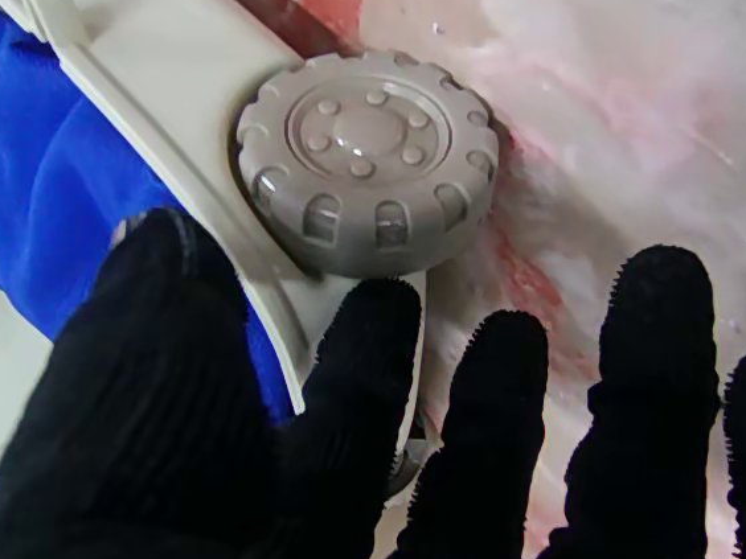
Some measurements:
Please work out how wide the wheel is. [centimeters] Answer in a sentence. A grasp on the wheel requires a jaw opening of about 5.6cm.
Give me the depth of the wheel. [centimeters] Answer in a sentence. The camera is separated from the wheel by 15.0cm.
